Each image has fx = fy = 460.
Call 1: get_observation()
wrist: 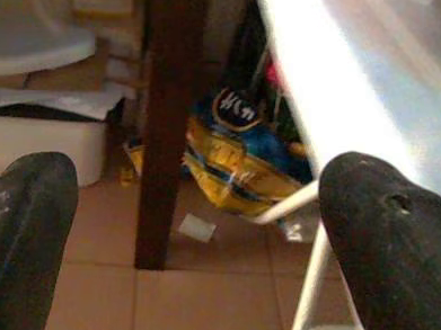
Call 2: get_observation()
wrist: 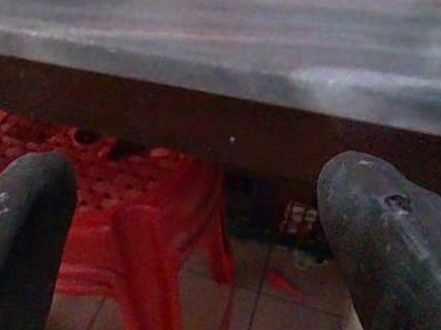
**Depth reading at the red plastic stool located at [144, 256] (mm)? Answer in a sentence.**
The range from the camera to the red plastic stool located at [144, 256] is 472 mm.

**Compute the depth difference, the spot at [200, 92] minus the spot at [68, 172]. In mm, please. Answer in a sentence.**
Relative to the spot at [68, 172], the spot at [200, 92] is further back by 109 mm.

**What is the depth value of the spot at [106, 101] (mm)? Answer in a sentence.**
Relative to the camera, the spot at [106, 101] sits at a depth of 224 mm.

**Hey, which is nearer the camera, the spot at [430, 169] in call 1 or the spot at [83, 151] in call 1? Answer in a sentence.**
When the spot at [430, 169] in call 1 and the spot at [83, 151] in call 1 are compared by distance to the camera, the closer is the spot at [430, 169] in call 1.

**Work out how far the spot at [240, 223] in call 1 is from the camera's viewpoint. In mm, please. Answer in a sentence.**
In camera coordinates, the spot at [240, 223] in call 1 has a depth of 991 mm.

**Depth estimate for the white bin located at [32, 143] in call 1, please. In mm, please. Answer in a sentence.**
The z-distance from the camera to the white bin located at [32, 143] in call 1 is 860 mm.

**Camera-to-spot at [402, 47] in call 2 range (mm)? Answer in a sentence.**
The distance between the lens and the spot at [402, 47] in call 2 is 200 mm.

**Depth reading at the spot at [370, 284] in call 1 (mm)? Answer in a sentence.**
In camera coordinates, the spot at [370, 284] in call 1 has a depth of 79 mm.

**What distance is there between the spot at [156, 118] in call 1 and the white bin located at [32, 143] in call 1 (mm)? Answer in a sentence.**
distance from the spot at [156, 118] in call 1 to the white bin located at [32, 143] in call 1 is roughly 376 mm

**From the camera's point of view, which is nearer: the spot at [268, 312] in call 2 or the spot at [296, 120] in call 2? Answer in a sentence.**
Comparing the spot at [268, 312] in call 2 with the spot at [296, 120] in call 2, the nearer to the camera is the spot at [296, 120] in call 2.

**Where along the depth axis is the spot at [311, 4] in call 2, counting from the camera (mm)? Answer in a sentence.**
The distance from the camera to the spot at [311, 4] in call 2 is 229 mm.

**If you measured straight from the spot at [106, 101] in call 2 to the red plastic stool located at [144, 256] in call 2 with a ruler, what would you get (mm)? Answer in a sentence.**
The spot at [106, 101] in call 2 and the red plastic stool located at [144, 256] in call 2 sit about 279 mm from each other.

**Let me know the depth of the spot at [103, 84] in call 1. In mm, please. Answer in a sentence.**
The spot at [103, 84] in call 1 is at a depth of 844 mm.

